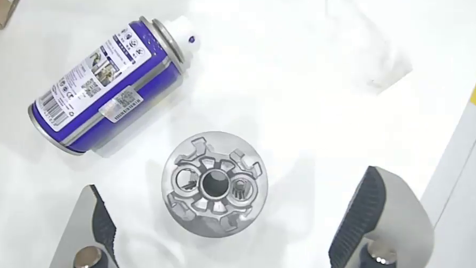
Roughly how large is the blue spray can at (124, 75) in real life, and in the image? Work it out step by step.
Physical span ≈ 11.9 cm
Edge pixels: (48, 139), (190, 22)
Span in pixels = √((190 - 48)² + (139 - 22)²) = 184 px
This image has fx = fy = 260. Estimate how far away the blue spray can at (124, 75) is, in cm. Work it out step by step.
Depth = focal length · physical span / span in pixels = 260 · 11.9 / 184 = 16.8 cm
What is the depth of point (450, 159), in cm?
81.8
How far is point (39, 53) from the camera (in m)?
0.197
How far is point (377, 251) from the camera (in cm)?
7.2
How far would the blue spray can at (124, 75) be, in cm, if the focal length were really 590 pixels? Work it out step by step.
Depth = focal length · physical span / span in pixels = 590 · 11.9 / 184 = 38.2 cm
